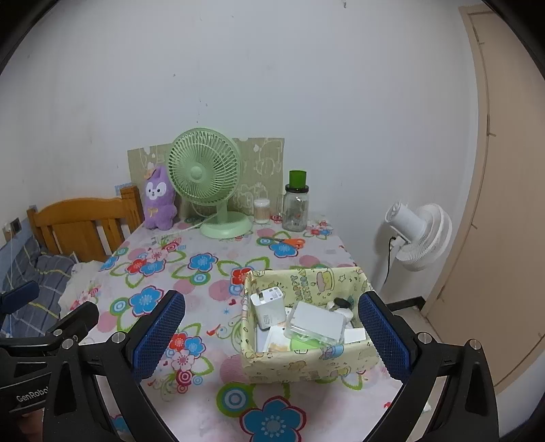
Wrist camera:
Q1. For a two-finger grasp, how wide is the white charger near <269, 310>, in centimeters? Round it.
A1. 4 cm

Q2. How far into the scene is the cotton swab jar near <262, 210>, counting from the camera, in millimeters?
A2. 690 mm

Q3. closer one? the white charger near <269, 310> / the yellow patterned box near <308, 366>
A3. the yellow patterned box

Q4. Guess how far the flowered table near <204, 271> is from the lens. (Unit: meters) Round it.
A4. 0.47 m

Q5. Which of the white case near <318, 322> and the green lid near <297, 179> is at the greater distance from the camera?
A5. the green lid

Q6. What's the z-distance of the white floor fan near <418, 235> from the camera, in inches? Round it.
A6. 25 in

